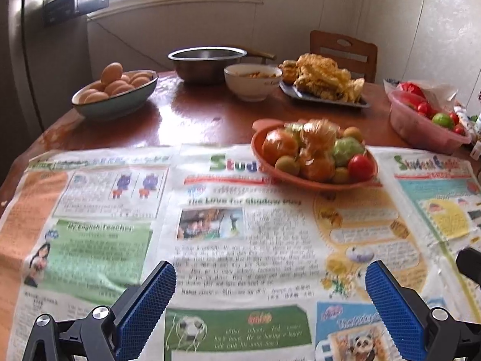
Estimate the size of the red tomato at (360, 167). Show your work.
True size ≈ 3.0 cm
Endpoints: (358, 154), (364, 181)
Size in the image = √((364 − 358)² + (181 − 154)²) = 28 px
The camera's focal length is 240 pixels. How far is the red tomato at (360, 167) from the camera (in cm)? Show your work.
Distance = focal length × true size / size in the image = 240 × 3.0 / 28 = 25.7 cm
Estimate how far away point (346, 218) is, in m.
0.236
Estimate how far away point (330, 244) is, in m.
0.211
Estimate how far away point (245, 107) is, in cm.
40.6
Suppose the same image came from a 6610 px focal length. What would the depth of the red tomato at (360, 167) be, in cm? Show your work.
Distance = focal length × true size / size in the image = 6610 × 3.0 / 28 = 708.2 cm
